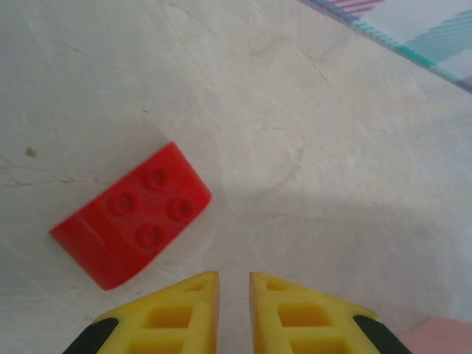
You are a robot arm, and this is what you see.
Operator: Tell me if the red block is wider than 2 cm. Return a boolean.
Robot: true
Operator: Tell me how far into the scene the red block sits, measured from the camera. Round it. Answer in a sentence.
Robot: It's about 11 cm away.
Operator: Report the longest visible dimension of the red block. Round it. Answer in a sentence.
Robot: I'd put the red block at 6 cm.
